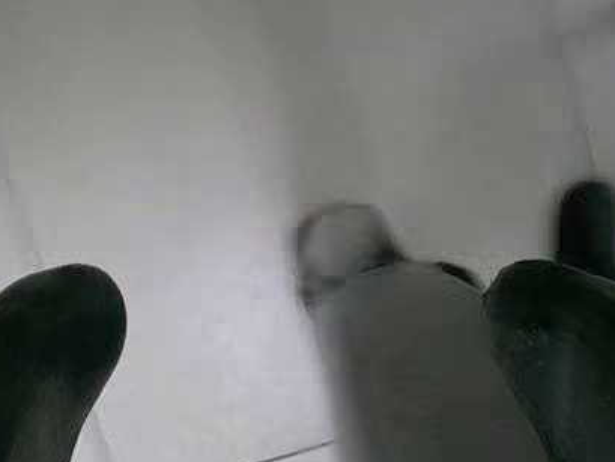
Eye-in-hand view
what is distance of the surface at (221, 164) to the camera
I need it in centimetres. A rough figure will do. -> 58
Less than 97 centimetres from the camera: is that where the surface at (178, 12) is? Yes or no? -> yes
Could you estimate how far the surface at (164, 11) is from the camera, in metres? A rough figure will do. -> 0.57
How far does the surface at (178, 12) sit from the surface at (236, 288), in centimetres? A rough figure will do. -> 26
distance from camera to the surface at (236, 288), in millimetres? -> 585
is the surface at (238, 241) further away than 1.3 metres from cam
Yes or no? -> no
